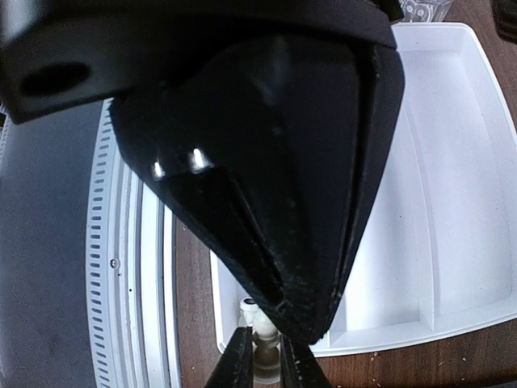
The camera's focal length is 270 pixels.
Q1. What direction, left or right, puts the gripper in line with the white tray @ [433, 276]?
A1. Right

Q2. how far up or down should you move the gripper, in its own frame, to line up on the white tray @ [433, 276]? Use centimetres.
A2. Down: 5.5 centimetres

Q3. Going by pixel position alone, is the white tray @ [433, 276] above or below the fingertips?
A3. Above

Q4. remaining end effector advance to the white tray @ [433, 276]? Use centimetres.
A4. 8.5 centimetres

